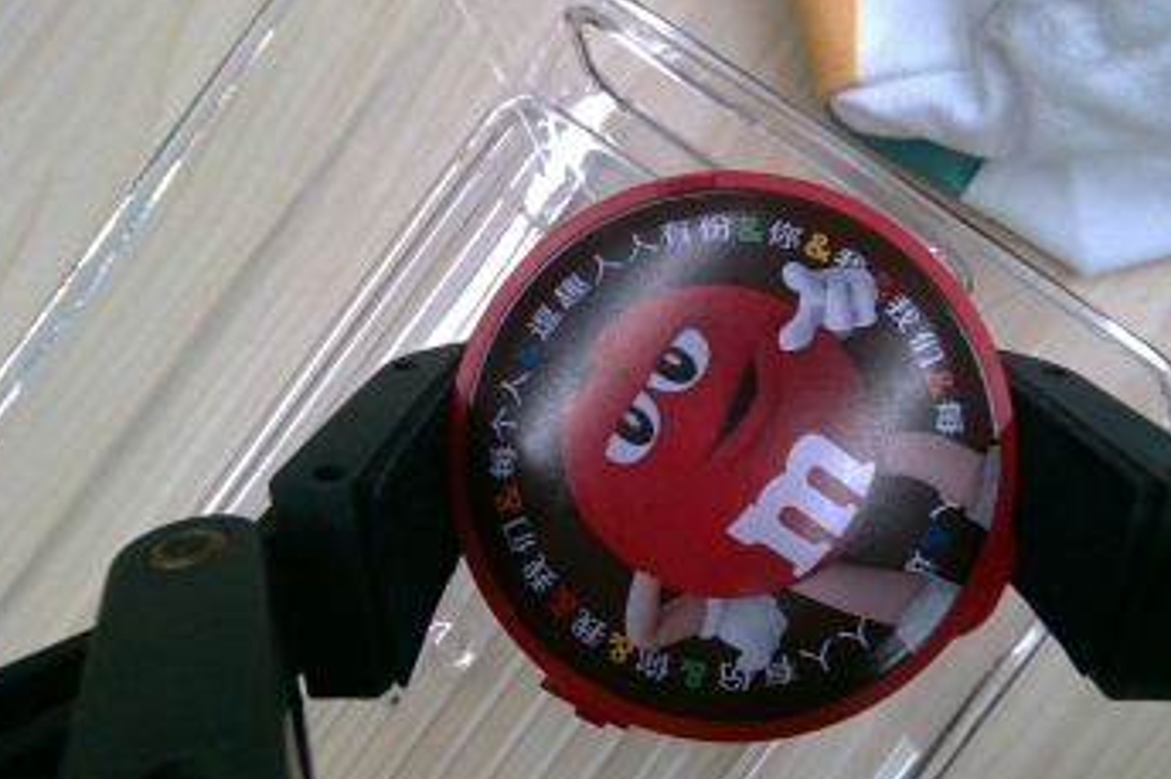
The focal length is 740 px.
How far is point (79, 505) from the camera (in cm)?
20.1
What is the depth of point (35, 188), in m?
0.21
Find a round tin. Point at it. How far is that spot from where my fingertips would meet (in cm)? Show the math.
Where the fingertips would meet: pixel (736, 407), depth ≈ 11.2 cm
Round tin: pixel (733, 443), depth ≈ 7.4 cm
Forward = object depth - fingertip depth = 7.4 - 11.2 = -3.8 cm
Right of the fingertips ≈ -0.4 cm
Down from the fingertips ≈ 0.3 cm
Total distance = √(forward² + right² + down²) = √((-3.8)² + (-0.4)² + 0.3²) = 3.8 cm
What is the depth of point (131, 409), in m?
0.20
